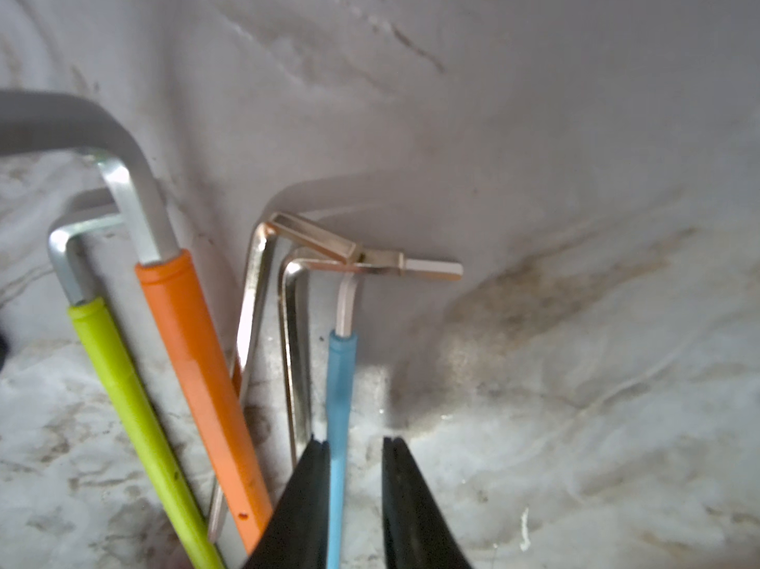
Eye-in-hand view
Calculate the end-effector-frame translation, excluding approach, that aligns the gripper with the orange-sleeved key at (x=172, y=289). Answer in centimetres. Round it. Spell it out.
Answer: Left by four centimetres and up by five centimetres.
